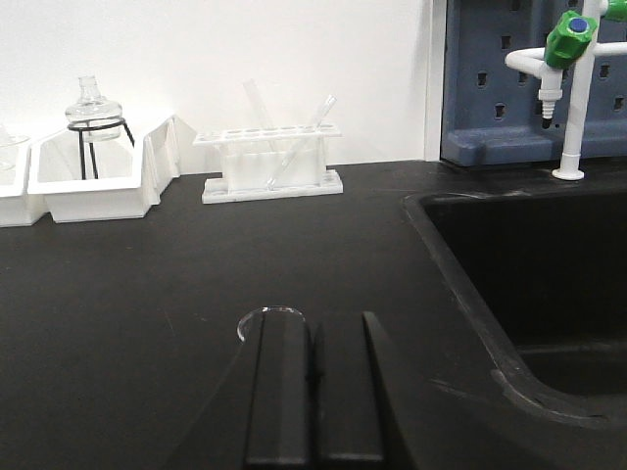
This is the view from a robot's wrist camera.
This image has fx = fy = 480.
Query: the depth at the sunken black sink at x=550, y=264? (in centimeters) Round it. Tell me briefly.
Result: The range from the camera to the sunken black sink at x=550, y=264 is 75 cm.
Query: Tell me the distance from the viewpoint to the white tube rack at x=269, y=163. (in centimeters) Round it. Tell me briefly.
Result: From the viewpoint of this photo, the white tube rack at x=269, y=163 is 76 cm away.
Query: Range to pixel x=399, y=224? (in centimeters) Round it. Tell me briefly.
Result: The estimated depth of pixel x=399, y=224 from the camera is 64 cm.
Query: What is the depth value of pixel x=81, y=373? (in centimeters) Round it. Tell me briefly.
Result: The distance from the camera to pixel x=81, y=373 is 40 cm.
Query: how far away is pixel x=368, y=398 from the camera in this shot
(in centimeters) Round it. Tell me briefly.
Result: The range from the camera to pixel x=368, y=398 is 9 cm.
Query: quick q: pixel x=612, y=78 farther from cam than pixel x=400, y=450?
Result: Yes
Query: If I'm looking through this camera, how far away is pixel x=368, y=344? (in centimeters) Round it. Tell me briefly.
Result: The depth of pixel x=368, y=344 is 10 cm.
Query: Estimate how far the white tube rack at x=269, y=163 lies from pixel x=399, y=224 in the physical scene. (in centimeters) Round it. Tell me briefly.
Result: The estimated distance from the white tube rack at x=269, y=163 to pixel x=399, y=224 is 24 cm.
